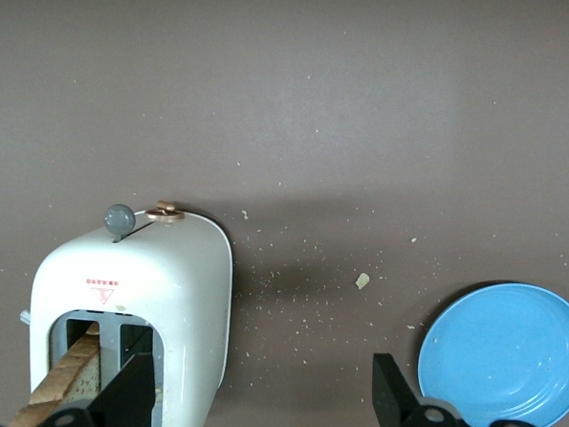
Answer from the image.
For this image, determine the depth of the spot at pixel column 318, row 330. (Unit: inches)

17.4 in

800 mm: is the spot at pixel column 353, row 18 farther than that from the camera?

No

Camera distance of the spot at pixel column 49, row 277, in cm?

27.1 cm

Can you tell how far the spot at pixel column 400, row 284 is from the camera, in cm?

43.1 cm

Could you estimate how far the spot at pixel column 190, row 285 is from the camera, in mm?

288 mm

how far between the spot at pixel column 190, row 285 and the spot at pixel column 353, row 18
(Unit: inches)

12.4 in

